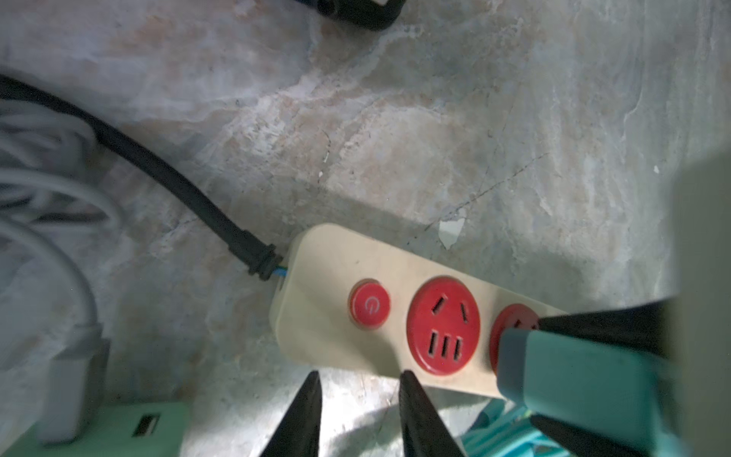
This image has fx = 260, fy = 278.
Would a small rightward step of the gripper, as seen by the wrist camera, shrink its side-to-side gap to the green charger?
no
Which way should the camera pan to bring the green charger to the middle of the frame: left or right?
left
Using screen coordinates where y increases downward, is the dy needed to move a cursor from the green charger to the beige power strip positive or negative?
negative
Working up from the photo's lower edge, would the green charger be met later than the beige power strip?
no
